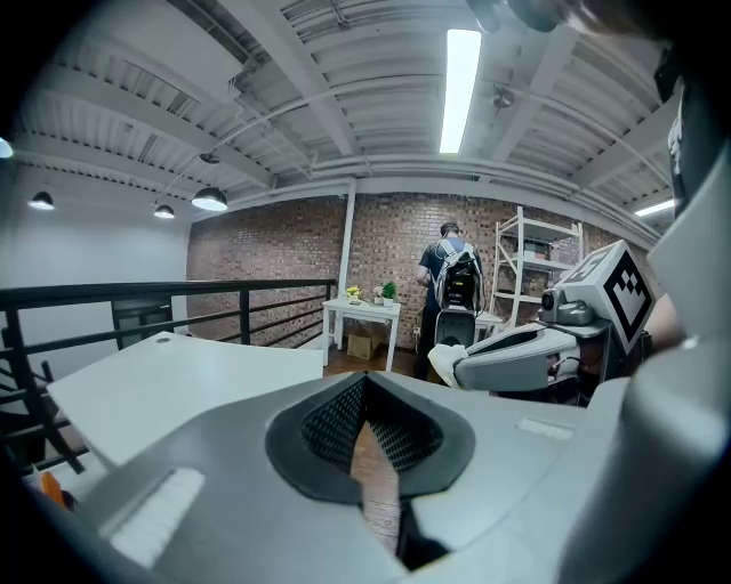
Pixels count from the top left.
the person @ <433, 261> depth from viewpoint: 1.41m.
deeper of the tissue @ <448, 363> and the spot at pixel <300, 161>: The spot at pixel <300, 161>.
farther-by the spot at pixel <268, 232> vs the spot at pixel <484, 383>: 2.94m.
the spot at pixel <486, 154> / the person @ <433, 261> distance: 1.97m.
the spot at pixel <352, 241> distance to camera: 2.63m.
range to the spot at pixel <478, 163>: 1.66m.
